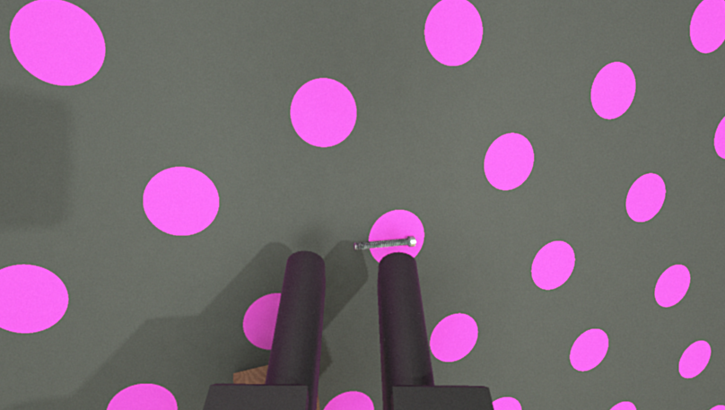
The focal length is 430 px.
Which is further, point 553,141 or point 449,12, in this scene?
point 553,141

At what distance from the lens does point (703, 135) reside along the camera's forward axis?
0.215m

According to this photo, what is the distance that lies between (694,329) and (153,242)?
0.285 metres

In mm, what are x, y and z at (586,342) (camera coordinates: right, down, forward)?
(116, 71, 225)

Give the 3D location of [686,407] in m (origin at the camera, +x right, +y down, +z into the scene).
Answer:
(0.196, 0.123, 0.265)

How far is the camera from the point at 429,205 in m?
0.179

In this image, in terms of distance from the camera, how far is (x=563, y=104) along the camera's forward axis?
18.6 cm

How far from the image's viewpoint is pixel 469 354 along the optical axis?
0.669 ft

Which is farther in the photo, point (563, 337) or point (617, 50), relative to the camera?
point (563, 337)

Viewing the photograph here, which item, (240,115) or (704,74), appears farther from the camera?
(704,74)

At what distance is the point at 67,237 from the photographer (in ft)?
0.463

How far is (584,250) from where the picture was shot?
21.0 centimetres

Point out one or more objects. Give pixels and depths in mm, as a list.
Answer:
- bolt (386,243): 173 mm

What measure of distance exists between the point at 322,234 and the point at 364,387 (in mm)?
74

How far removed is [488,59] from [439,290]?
3.84 inches

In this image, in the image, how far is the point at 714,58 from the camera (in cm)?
20.6

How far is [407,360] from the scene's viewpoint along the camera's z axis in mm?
112

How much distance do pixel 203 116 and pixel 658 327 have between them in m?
0.255
